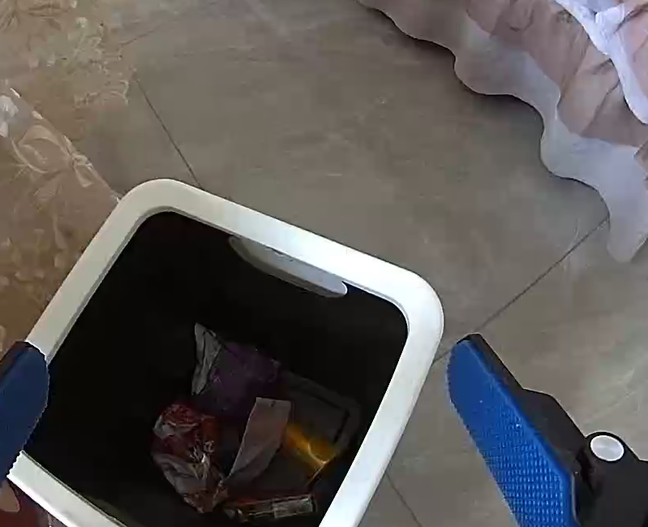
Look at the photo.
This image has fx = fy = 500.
[INFO] the surface at <396, 19> to the surface at <321, 41> dist (mm): 132
[INFO] camera range to the surface at <262, 238> (mm): 284
[INFO] the crumpled wrappers located at <224, 447> depth estimate (mm): 434
[INFO] the grey bedroom floor located at <330, 115> z distance from camera (mm): 696
[INFO] the surface at <203, 300> range from camera (mm): 420
[INFO] the surface at <117, 83> distance from lens (mm): 412
[INFO] viewer distance to the surface at <385, 25> (mm): 782
